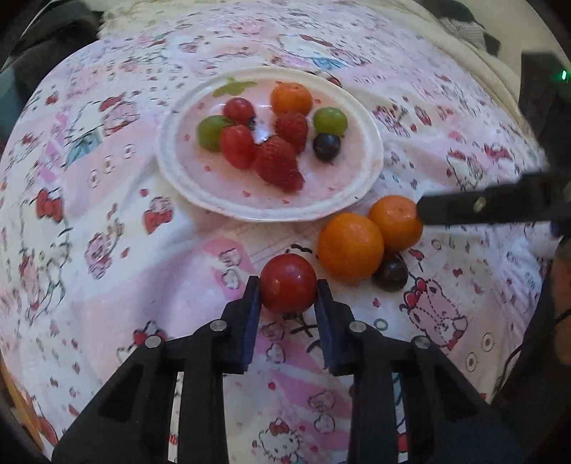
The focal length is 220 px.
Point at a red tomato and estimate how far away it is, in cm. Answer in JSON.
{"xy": [288, 281], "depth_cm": 10.4}
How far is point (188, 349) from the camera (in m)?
0.062
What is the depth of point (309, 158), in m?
0.185
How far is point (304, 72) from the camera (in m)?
0.205
